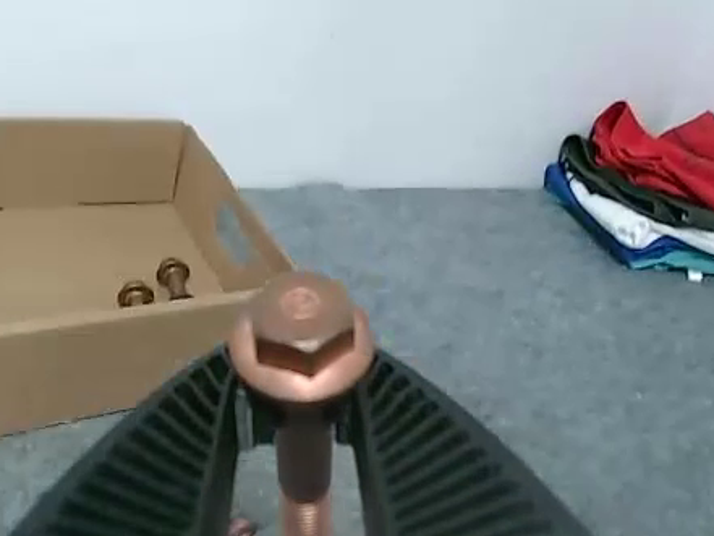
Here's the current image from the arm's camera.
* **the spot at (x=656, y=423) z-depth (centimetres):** 50.3
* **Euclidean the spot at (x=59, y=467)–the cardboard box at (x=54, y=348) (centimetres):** 5.9
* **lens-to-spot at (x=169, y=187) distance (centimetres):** 52.6
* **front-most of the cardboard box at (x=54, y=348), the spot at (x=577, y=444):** cardboard box at (x=54, y=348)
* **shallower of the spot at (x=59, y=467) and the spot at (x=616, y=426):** spot at (x=59, y=467)
